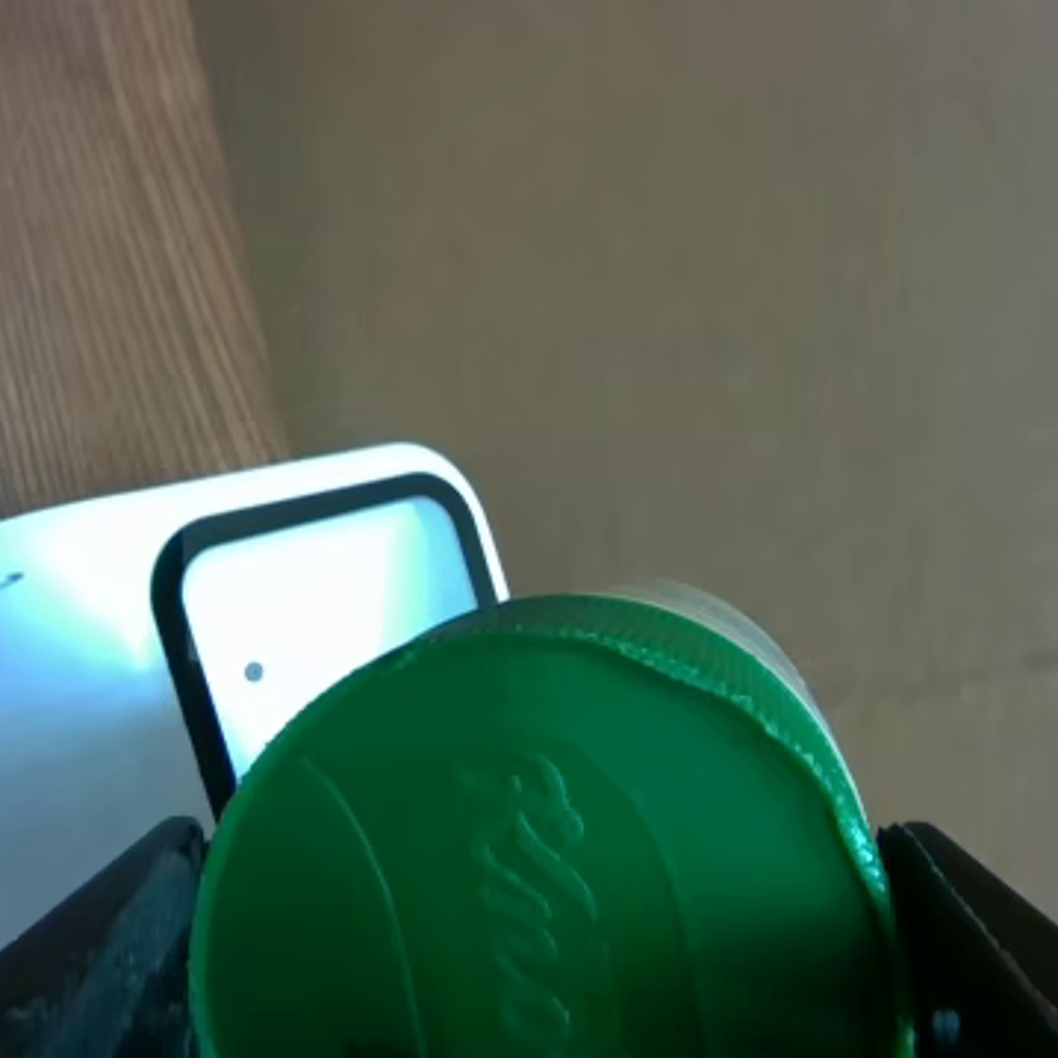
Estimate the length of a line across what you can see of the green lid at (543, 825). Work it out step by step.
Real size: about 5.3 cm
Endpoints: (218, 827), (864, 824)
Size in pixels = sqrt((864 - 218)^2 + (827 - 824)^2) = 646 px
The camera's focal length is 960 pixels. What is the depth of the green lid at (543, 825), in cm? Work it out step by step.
Distance from the camera = focal length * real size / size in pixels = 960 * 5.3 / 646 = 7.9 cm
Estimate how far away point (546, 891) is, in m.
0.08
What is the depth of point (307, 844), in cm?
7.9
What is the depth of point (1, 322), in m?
0.23
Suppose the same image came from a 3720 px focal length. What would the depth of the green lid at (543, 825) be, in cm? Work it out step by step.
Distance from the camera = focal length * real size / size in pixels = 3720 * 5.3 / 646 = 30.5 cm
